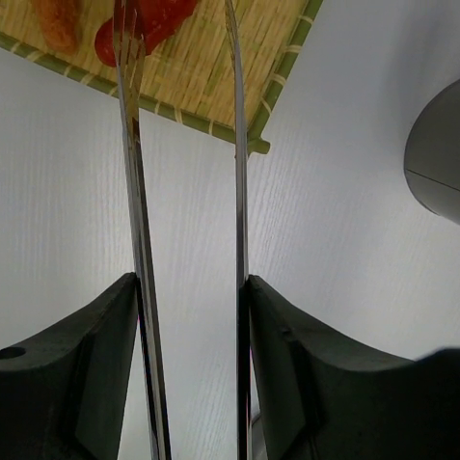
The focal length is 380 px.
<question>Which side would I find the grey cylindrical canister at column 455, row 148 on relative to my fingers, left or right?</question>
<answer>Pretty sure it's right.</answer>
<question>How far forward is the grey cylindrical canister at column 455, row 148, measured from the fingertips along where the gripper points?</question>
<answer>About 10.1 centimeters.</answer>
